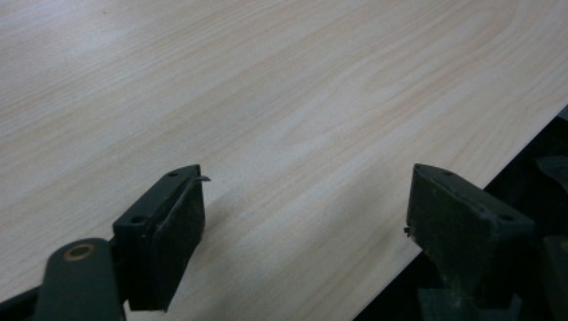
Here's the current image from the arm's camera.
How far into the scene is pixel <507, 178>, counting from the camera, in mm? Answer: About 126 mm.
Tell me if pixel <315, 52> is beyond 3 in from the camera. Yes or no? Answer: Yes.
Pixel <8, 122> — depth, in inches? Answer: About 4.8 in.
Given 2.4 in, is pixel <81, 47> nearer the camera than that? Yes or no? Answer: No.
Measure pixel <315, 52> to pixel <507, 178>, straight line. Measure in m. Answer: About 0.105 m.
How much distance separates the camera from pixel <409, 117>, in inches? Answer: About 5.3 in.
